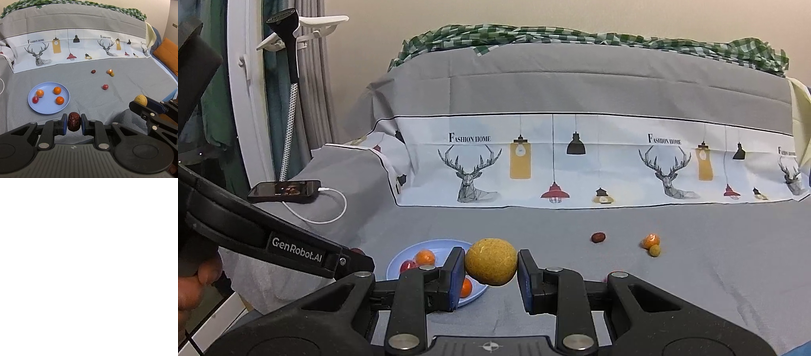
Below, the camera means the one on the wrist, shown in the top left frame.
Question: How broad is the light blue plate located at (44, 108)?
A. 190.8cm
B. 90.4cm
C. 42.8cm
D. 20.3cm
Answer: D

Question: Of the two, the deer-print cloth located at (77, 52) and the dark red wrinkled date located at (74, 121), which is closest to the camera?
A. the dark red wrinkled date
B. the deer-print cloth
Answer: A

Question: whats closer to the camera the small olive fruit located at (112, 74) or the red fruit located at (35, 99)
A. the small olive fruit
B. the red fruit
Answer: B

